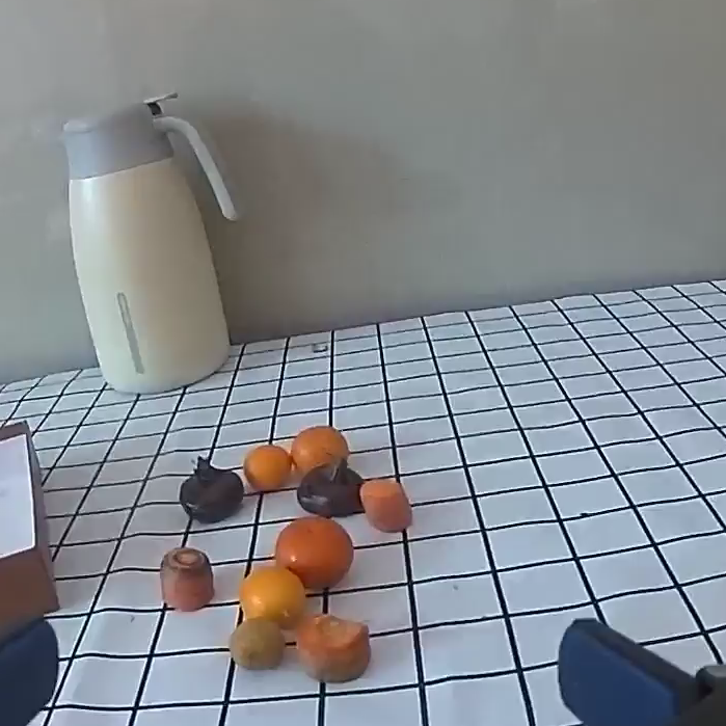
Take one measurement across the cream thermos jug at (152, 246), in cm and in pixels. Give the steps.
Actual size ≈ 12.8 cm
Endpoints: (73, 256), (206, 240)
Size in pixels = √((206 − 73)² + (256 − 240)²) = 134 px
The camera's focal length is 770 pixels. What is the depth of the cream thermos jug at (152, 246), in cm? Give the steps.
Depth = focal length × actual size / size in pixels = 770 × 12.8 / 134 = 73.6 cm
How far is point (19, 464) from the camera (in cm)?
61.2
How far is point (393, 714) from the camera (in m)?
0.338
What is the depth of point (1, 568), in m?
0.427
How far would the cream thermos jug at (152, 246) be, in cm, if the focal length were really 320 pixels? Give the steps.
Depth = focal length × actual size / size in pixels = 320 × 12.8 / 134 = 30.6 cm
